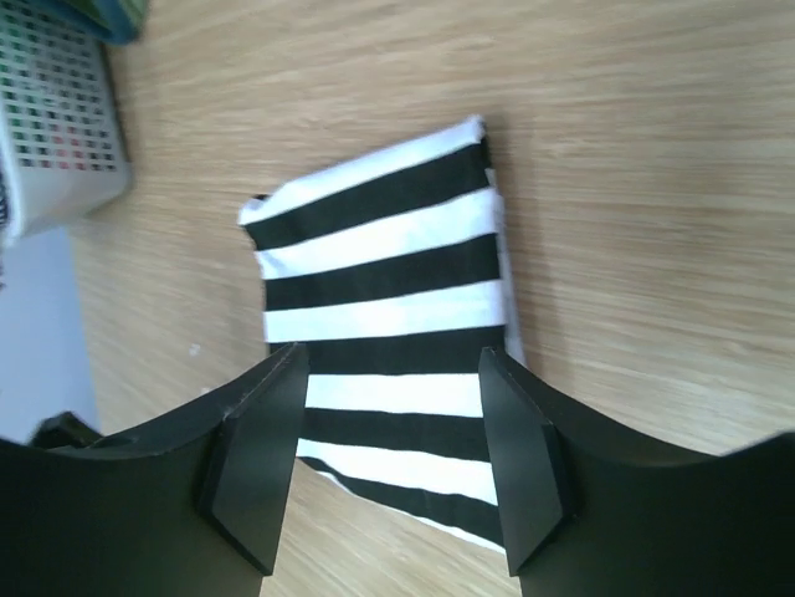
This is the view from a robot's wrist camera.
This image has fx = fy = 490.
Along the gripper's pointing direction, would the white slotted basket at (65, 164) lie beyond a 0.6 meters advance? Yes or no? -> No.
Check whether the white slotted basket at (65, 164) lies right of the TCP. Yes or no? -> No.
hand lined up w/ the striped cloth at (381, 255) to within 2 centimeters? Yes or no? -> No.
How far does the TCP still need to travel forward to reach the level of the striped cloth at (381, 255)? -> Still 8.8 centimeters.
